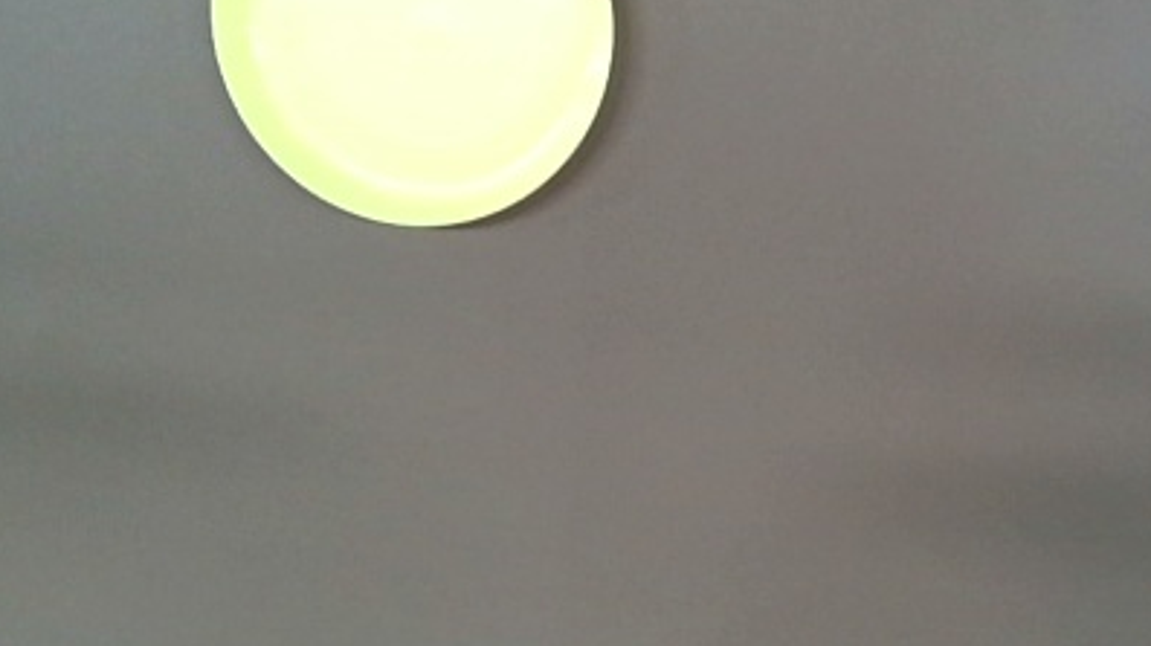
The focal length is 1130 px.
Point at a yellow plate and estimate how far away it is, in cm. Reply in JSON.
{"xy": [413, 15], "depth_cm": 52.5}
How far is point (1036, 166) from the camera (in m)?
0.54
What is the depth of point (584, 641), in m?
0.60
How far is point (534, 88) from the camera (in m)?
0.53
